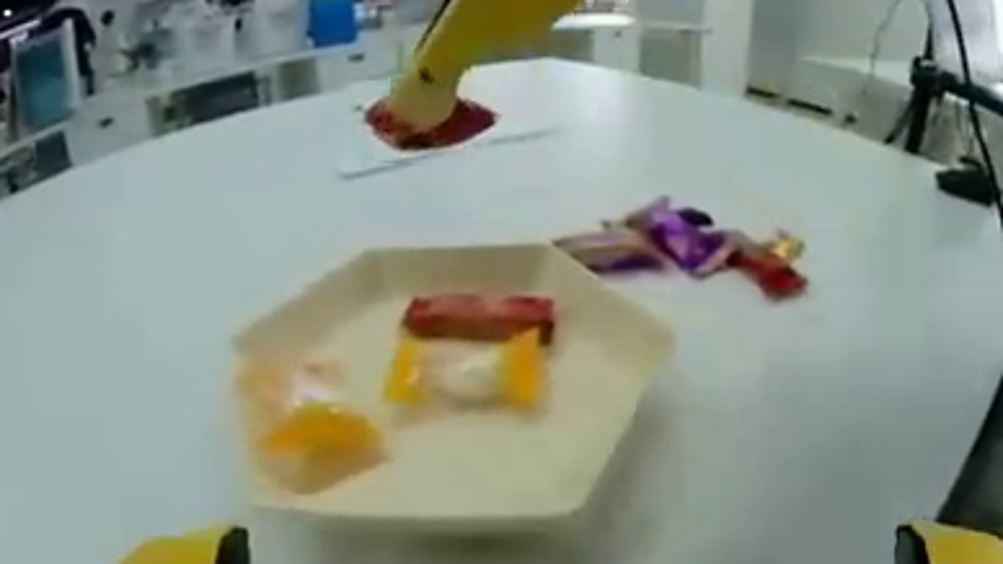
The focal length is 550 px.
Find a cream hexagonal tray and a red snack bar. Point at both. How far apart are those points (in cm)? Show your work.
Cream hexagonal tray: pixel (476, 469), depth ≈ 21.8 cm
Red snack bar: pixel (464, 314), depth ≈ 29.6 cm
Offset in the image plane ≈ 6.6 cm
Depth offset = 29.6 - 21.8 = 7.8 cm
Distance = sqrt(offset in the image plane^2 + depth offset^2) = sqrt(6.6^2 + 7.8^2) = 10.2 cm
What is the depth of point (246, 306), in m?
0.329
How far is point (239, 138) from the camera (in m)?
0.741
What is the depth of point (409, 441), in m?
0.230
